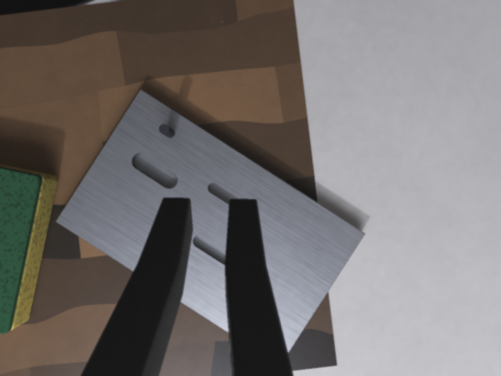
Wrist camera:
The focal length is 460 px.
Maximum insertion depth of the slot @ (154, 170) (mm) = 7
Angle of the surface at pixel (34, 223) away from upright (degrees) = 0
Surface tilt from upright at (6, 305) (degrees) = 89
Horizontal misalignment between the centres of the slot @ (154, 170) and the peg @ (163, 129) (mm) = 28
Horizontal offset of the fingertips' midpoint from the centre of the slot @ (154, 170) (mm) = 59
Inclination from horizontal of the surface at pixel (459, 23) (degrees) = 0
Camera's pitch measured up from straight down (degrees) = 0
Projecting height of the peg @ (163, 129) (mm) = 22
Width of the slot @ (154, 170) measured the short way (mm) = 12
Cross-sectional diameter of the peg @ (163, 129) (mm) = 7
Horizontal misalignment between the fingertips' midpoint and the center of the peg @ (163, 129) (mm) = 63
